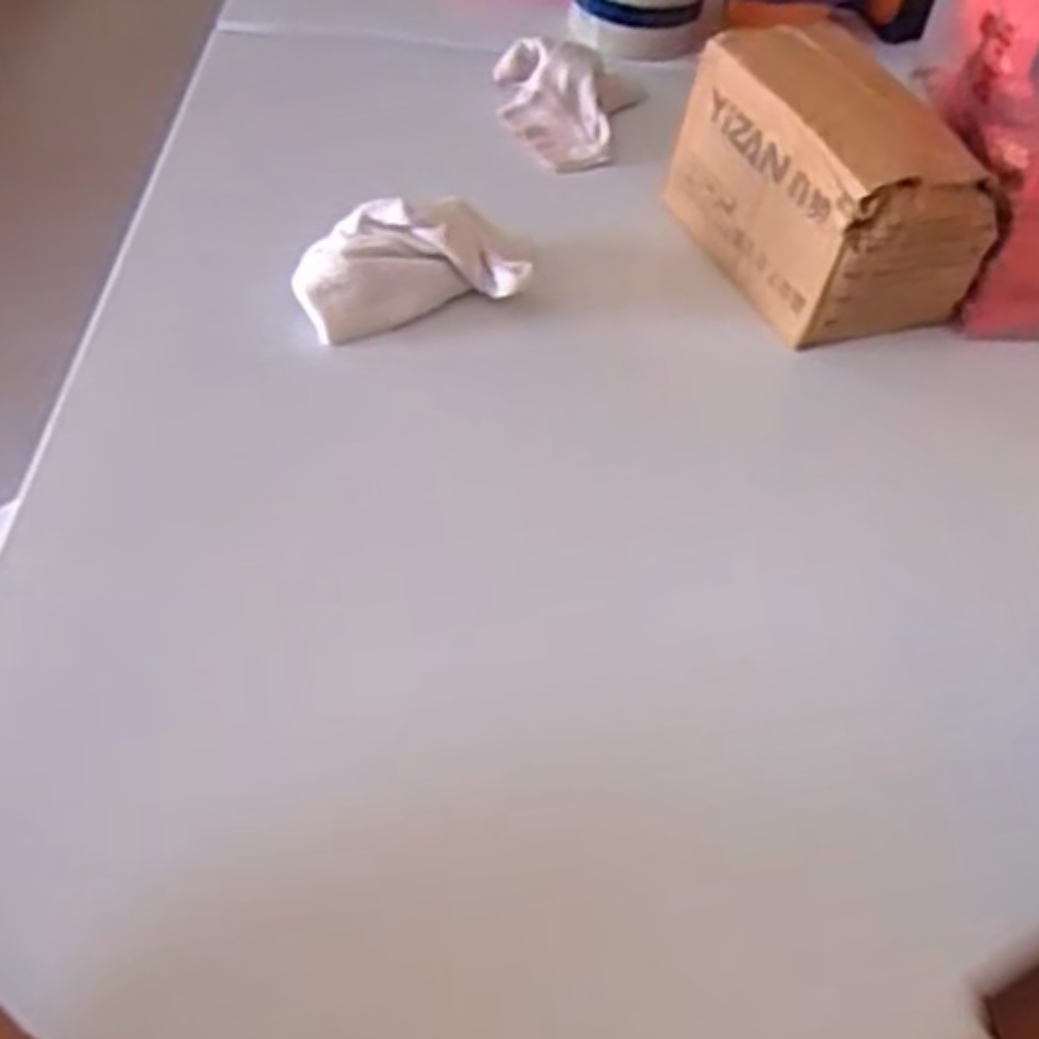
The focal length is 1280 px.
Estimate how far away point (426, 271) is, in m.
0.596
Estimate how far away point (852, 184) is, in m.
0.604
